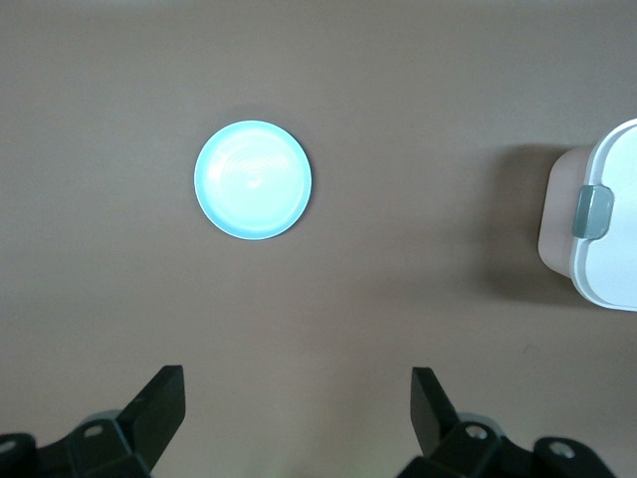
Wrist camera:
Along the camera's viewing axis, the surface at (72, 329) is 26.1 in out.
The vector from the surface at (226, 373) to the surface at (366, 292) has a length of 11.1 in.
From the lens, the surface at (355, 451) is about 27.0 in away.
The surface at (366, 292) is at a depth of 25.3 in.
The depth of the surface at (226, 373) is 26.3 in.
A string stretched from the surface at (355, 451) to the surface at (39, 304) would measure 24.0 in.
